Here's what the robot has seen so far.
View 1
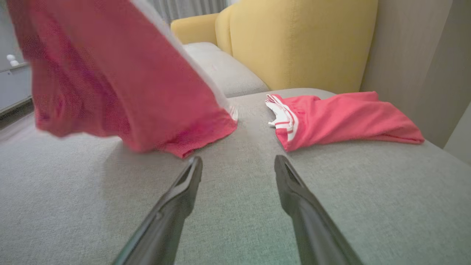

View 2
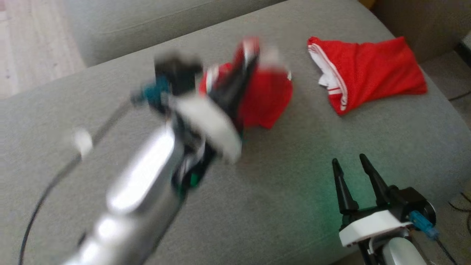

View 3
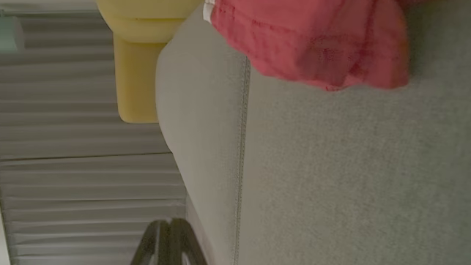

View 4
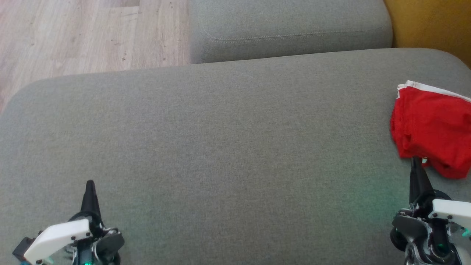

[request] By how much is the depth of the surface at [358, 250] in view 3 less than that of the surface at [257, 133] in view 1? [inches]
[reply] 4.1 inches.
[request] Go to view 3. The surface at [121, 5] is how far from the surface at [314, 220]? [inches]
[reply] Around 47.4 inches.
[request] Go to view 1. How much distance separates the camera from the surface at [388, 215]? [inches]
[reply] Around 6.8 inches.
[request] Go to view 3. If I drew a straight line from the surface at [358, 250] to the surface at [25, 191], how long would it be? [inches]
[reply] Around 160.0 inches.
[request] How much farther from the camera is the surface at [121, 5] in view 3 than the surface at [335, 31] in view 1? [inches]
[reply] 28.1 inches.
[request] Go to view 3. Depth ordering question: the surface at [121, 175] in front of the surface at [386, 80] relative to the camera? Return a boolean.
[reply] False
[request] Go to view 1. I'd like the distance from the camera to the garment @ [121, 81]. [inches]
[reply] Around 7.9 inches.
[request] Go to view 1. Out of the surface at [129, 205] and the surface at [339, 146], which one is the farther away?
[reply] The surface at [339, 146].
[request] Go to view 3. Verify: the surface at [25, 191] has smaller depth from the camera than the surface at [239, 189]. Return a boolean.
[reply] False
